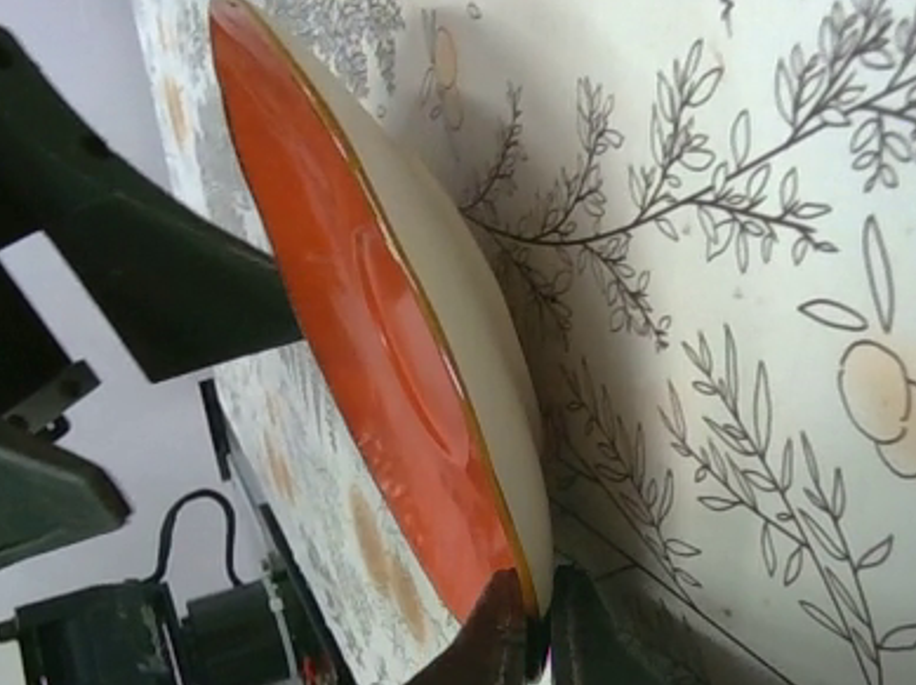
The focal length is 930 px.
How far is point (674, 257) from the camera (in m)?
0.11
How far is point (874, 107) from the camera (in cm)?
7.6
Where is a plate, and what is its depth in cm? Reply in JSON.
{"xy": [370, 335], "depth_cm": 18.0}
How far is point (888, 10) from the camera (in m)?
0.07
